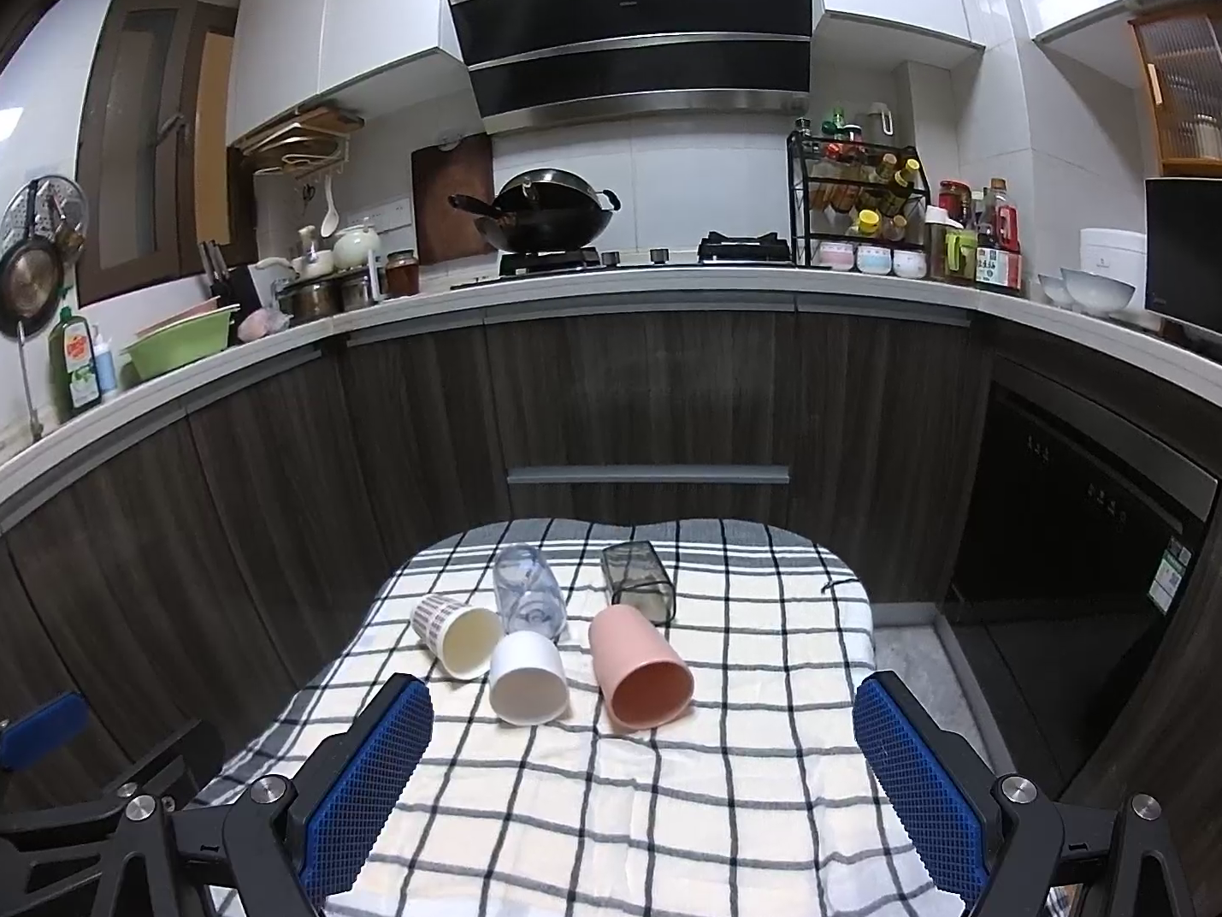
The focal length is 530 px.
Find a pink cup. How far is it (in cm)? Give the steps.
Position in the image: (641, 699)
Endpoints: (618, 604), (659, 724)
Apparent size = √((659 − 618)² + (724 − 604)²) = 127 px
Physical size ≈ 11.5 cm
Distance from the camera = focal length × physical size ÷ apparent size = 530 × 11.5 ÷ 127 = 48.0 cm
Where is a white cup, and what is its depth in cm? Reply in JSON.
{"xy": [528, 683], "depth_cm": 41.2}
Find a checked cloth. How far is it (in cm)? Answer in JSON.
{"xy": [717, 877], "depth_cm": 29.5}
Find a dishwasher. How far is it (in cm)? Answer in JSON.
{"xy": [1083, 533], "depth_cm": 55.5}
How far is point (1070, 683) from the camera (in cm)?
56.4
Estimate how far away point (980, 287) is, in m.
0.833
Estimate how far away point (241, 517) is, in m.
0.747
